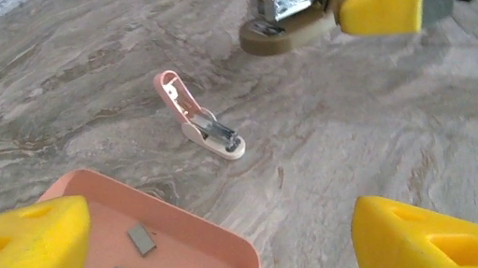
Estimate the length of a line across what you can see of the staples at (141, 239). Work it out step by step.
Actual span ≈ 2.5 cm
Opposite edges: (133, 227), (149, 251)
Span in the image = sqrt((149 - 133)^2 + (251 - 227)^2) = 29 px
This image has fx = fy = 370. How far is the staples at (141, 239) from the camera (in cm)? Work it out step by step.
Depth = focal length * actual span / span in the image = 370 * 2.5 / 29 = 31.9 cm
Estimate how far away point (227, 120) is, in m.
0.400
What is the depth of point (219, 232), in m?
0.269
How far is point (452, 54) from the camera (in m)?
0.456
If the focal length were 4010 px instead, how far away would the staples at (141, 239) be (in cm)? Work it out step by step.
Depth = focal length * actual span / span in the image = 4010 * 2.5 / 29 = 345.7 cm
